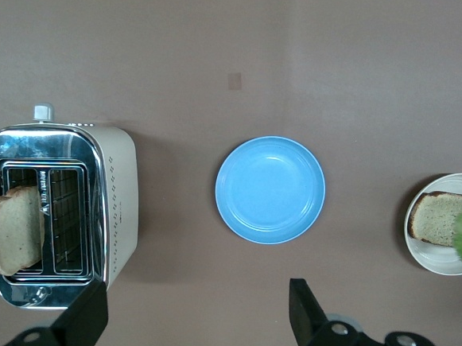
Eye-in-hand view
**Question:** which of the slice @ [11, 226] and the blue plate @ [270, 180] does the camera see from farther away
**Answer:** blue plate

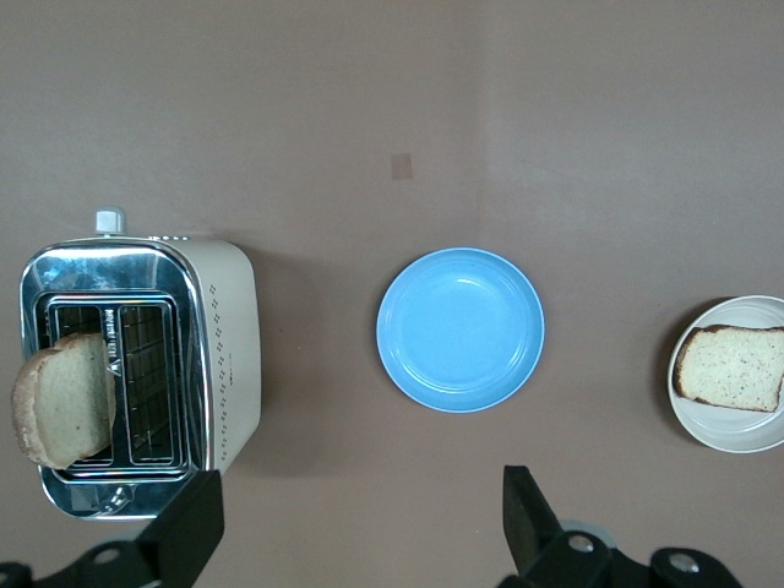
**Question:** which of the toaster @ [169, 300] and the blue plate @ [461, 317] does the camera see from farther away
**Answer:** blue plate

